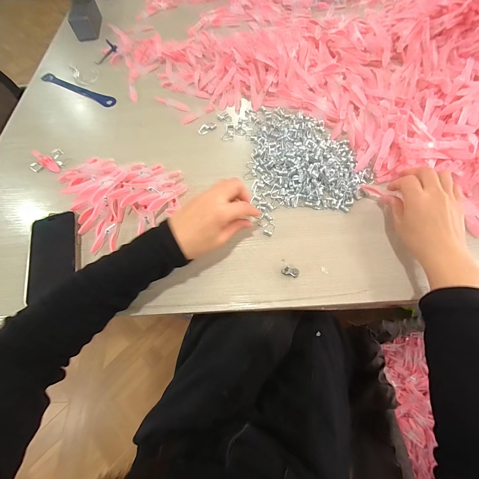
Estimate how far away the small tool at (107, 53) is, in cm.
58.5
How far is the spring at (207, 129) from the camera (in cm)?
47.1
